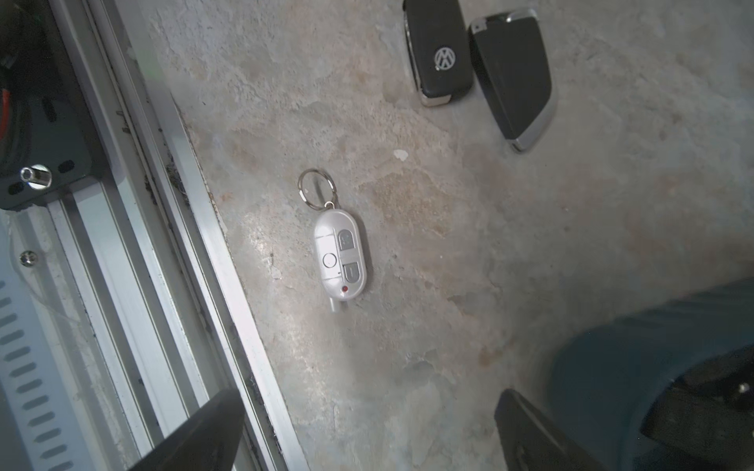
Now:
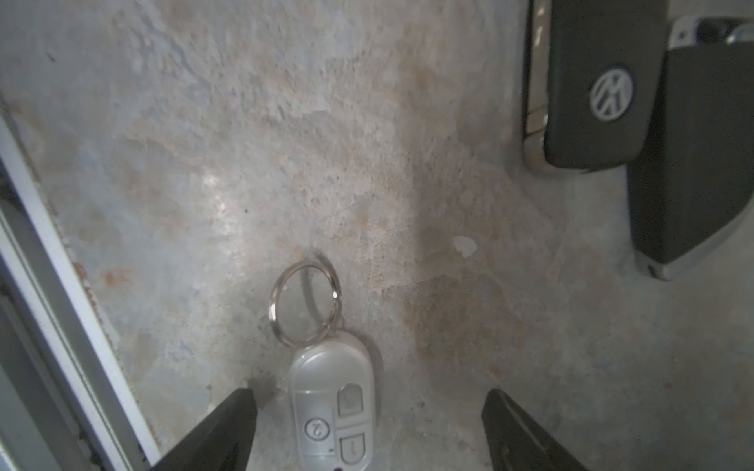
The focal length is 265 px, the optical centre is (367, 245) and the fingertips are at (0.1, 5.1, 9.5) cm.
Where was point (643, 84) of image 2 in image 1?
[459, 51]
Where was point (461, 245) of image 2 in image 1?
[398, 154]
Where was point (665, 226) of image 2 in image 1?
[506, 118]
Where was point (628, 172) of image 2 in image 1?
[486, 99]
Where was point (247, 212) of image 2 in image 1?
[285, 155]
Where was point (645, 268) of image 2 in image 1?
[514, 148]
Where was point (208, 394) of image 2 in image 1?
[271, 259]
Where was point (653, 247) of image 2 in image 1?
[507, 132]
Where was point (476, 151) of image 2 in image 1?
[396, 104]
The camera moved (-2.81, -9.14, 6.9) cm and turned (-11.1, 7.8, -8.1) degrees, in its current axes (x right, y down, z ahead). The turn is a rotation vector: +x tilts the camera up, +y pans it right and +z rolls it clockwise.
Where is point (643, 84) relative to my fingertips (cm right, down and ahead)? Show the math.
Same point in image 1: (459, 51)
Lens distortion: small
Corrected for the turn = (459, 51) rotated by (11.1, -7.8, 8.1) degrees = (466, -13)
Parallax in x = 466 - 643 = -177 px
Pixels from centre = 466 - 367 = 99 px
Depth = (focal length * move right - pixels from centre * move ahead) / parallax = (265 * (-2.81) - 99 * 6.9) / (-177) = (-744.65 - 683.1) / (-177) = -1427.75 / (-177) = 8.1 cm
Right of the camera ~ 8.4 cm
Down from the camera ~ -4.6 cm
Offset = (right, down, depth) - fingertips = (8.4, -4.6, 8.1) - (0.1, 5.1, 9.5) = (8.3, -9.7, -1.4) cm
Would the fingertips close on that exact spot? no
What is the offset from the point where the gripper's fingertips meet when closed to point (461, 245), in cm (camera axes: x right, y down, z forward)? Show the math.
Same point in image 1: (398, 154)
Lens distortion: small
Corrected for the turn = (398, 154) rotated by (11.1, -7.8, 8.1) degrees = (380, 96)
Parallax in y = 96 - 245 = -149 px
Pixels from centre = 96 - 245 = -149 px
Depth = (focal length * move down - pixels from centre * move ahead) / parallax = (265 * (-9.14) - (-149) * 6.9) / (-149) = (-2422.1 - (-1028.1)) / (-149) = -1394 / (-149) = 9.4 cm
Right of the camera = (x - centre x) * depth / focal length = (461 - 367) * 9.4 / 265 = 3.3 cm
Down from the camera = (y - centre y) * depth / focal length = (245 - 245) * 9.4 / 265 = 0.0 cm
Offset = (right, down, depth) - fingertips = (3.3, 0.0, 9.4) - (0.1, 5.1, 9.5) = (3.2, -5.1, -0.1) cm
Would the fingertips close on that exact spot? no
